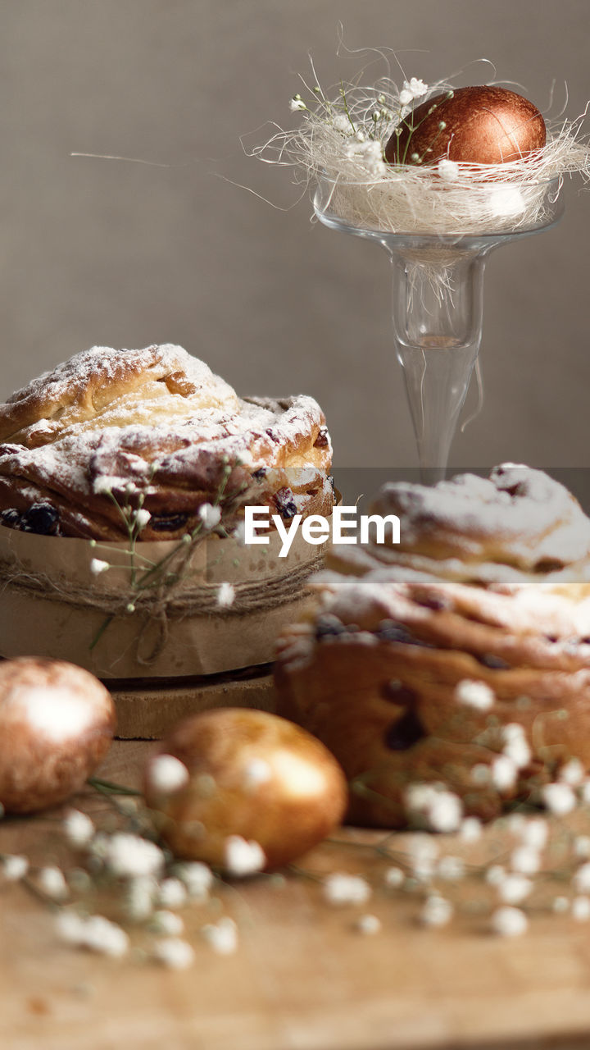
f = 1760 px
The estimate for the length of the copper easter egg at pixel <469, 128> is 0.057 metres.
The golden easter egg on table at pixel <242, 790> and the copper easter egg at pixel <469, 128> sit about 0.290 metres from each other.
In terms of distance to the camera, between the glass pedestal stand at pixel <436, 312> and the baby's breath flower sprig at pixel <178, 552> the larger belongs to the glass pedestal stand.
Seen from the camera, the copper easter egg at pixel <469, 128> lies at a depth of 0.652 metres.
The camera's distance to the golden easter egg on table at pixel <242, 790> comes out to 0.480 metres.
